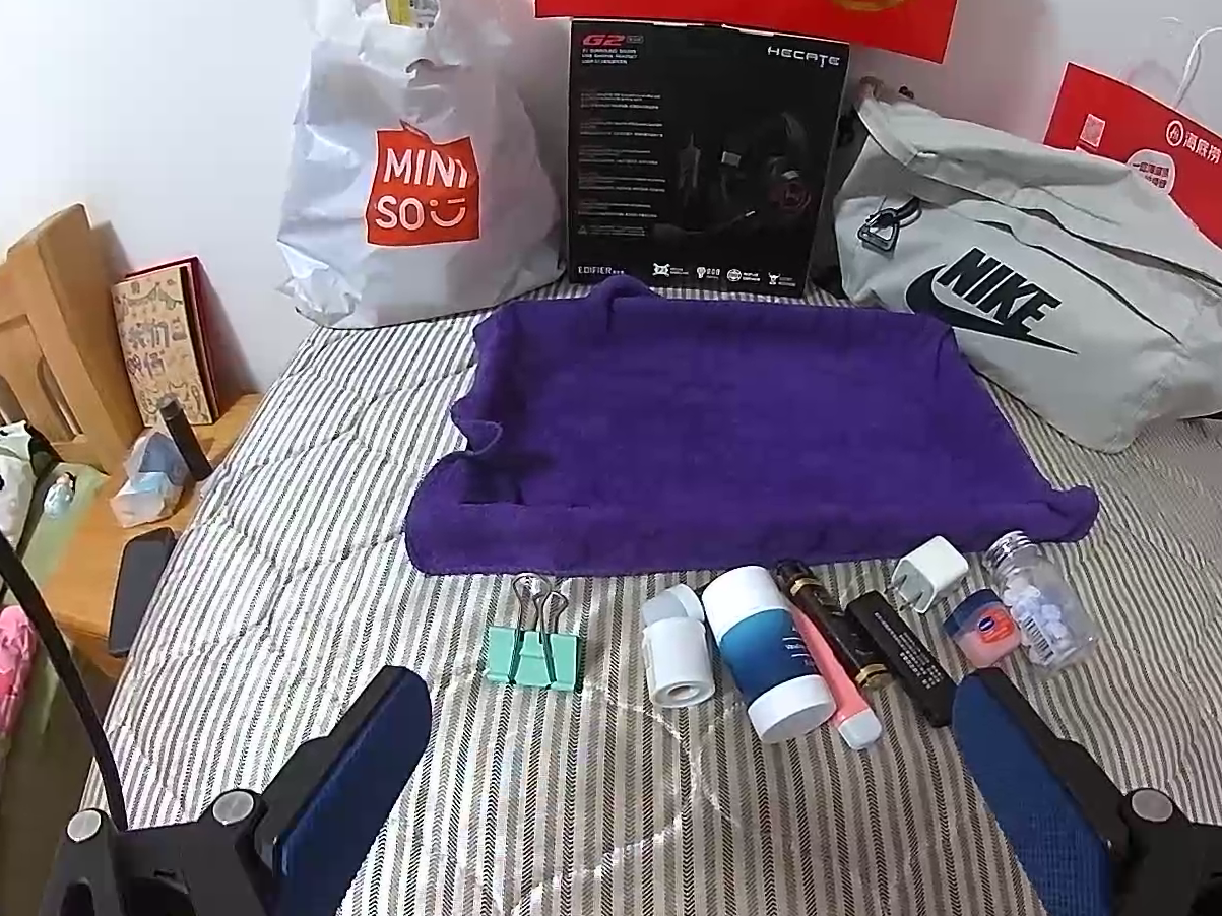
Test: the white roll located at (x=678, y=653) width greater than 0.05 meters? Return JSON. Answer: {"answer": false}
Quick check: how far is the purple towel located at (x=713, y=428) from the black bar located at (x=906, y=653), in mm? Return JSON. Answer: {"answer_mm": 186}
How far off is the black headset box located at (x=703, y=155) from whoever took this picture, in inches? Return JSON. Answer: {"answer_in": 17.3}
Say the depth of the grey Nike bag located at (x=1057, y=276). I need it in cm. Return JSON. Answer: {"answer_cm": 38.5}
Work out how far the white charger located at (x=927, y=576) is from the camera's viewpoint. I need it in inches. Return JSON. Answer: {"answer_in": 11.8}
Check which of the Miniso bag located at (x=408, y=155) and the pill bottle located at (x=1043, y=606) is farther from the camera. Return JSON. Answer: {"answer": "Miniso bag"}
